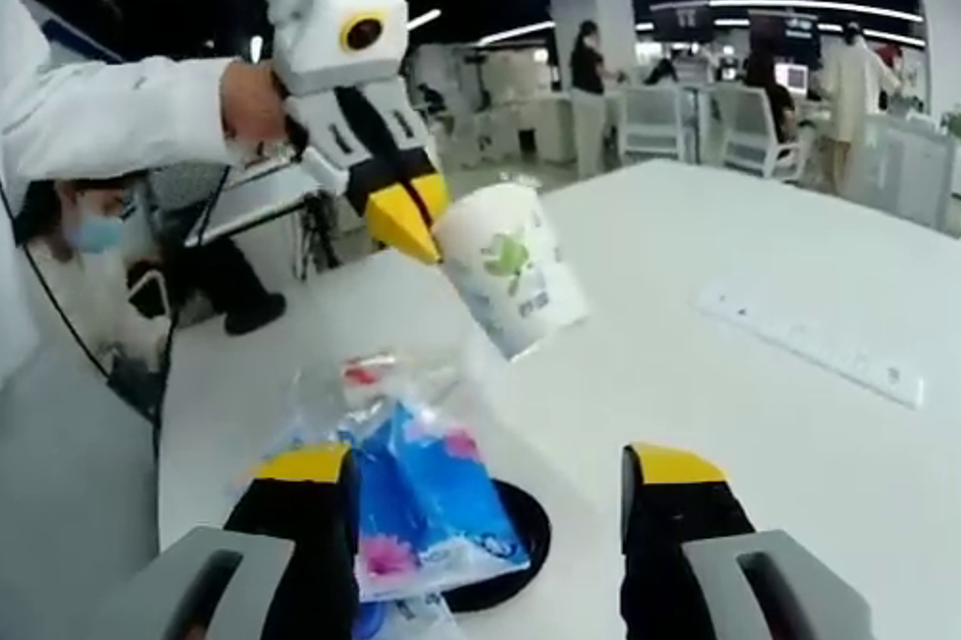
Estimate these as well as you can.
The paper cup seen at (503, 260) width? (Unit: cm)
6 cm
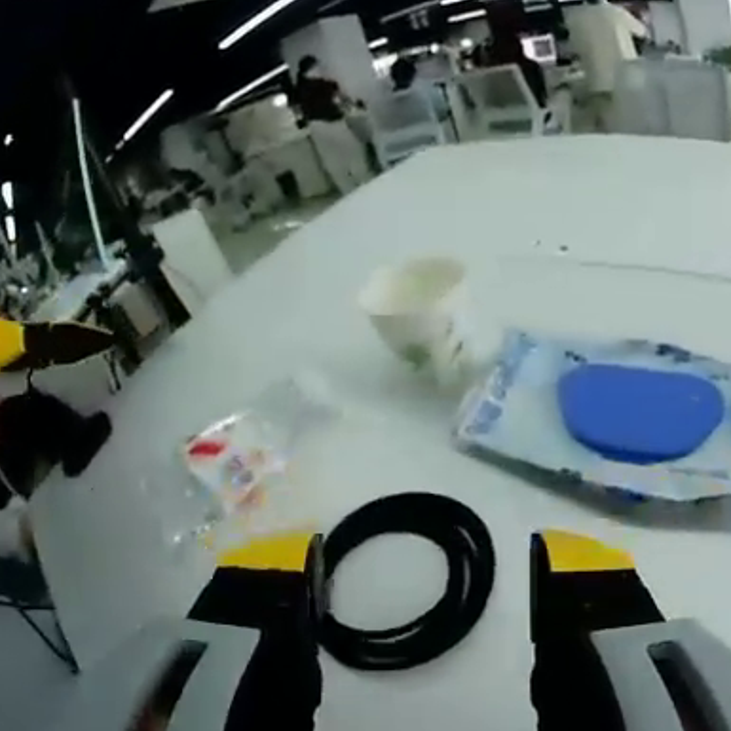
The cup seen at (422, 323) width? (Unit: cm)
6 cm
